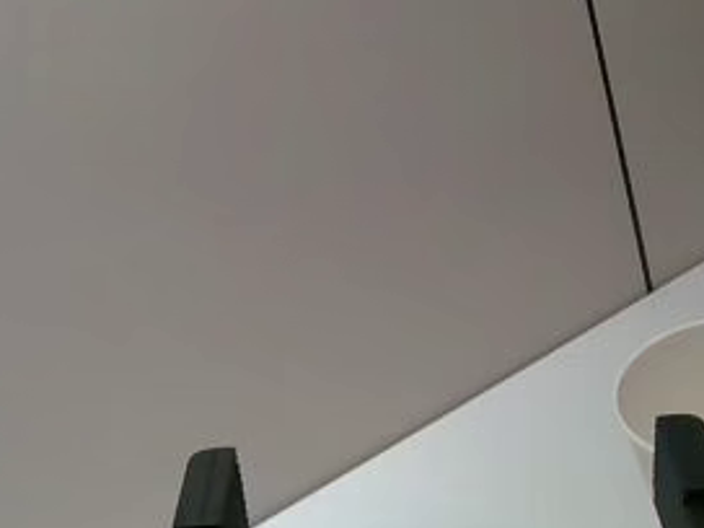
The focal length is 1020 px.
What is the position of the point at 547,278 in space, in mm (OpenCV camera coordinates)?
(114, 8, 595)

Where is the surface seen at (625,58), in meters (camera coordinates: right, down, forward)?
(0.158, -0.119, 0.574)

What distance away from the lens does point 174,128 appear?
0.473 m

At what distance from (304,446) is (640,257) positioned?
23.5 centimetres

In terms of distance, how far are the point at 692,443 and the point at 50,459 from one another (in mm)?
378

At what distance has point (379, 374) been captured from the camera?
1.844ft

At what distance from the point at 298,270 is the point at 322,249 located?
0.016m

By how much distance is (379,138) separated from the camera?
520 millimetres

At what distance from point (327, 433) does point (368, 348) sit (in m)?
0.050

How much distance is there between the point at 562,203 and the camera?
584mm

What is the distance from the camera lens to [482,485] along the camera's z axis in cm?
52.7

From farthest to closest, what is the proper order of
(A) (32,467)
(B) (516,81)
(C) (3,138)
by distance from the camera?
(B) (516,81) > (A) (32,467) > (C) (3,138)

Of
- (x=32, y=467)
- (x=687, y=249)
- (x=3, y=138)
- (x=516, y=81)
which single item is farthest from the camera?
(x=687, y=249)

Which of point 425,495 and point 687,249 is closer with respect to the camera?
point 425,495

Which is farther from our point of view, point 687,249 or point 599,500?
point 687,249

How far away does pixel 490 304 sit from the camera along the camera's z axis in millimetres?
582

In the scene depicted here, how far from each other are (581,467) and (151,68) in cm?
28.5

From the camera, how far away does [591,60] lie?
1.850 feet

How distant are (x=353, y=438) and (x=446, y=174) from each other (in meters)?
0.150

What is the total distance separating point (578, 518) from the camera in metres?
0.490

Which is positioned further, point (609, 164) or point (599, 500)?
point (609, 164)

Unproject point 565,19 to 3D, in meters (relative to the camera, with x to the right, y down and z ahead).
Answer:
(0.118, -0.135, 0.549)

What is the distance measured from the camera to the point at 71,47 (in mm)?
442
